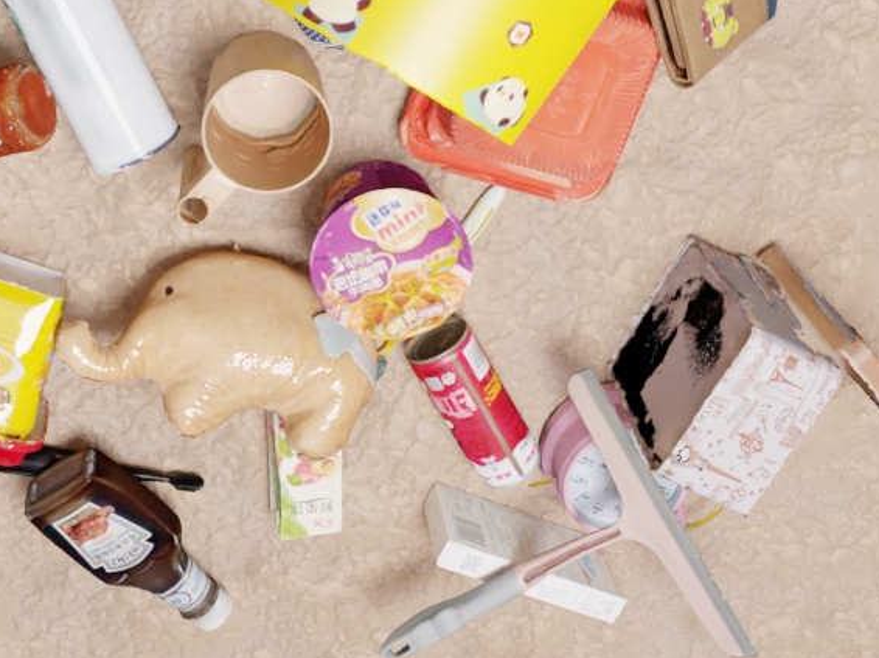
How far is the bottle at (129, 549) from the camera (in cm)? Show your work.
Opposite edges: (45, 468), (227, 619)
Physical size ≈ 18.2 cm
Apparent size = √((227 - 45)² + (619 - 468)²) = 236 px
Focal length ≈ 1430 px
Depth = focal length × physical size / apparent size = 1430 × 18.2 / 236 = 110.3 cm
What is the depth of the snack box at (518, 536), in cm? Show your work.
Opposite edges: (429, 531), (625, 598)
Physical size ≈ 16.4 cm
Apparent size = √((625 - 429)² + (598 - 531)²) = 207 px
Depth = focal length × physical size / apparent size = 1430 × 16.4 / 207 = 113.3 cm
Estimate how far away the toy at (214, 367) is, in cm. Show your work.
Opposite edges: (76, 320), (324, 459)
Physical size ≈ 20.2 cm
Apparent size = √((324 - 76)² + (459 - 320)²) = 284 px
Depth = focal length × physical size / apparent size = 1430 × 20.2 / 284 = 101.7 cm
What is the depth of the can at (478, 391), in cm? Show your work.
Opposite edges: (429, 330), (521, 482)
Physical size ≈ 13.5 cm
Apparent size = √((521 - 429)² + (482 - 330)²) = 178 px
Depth = focal length × physical size / apparent size = 1430 × 13.5 / 178 = 108.5 cm
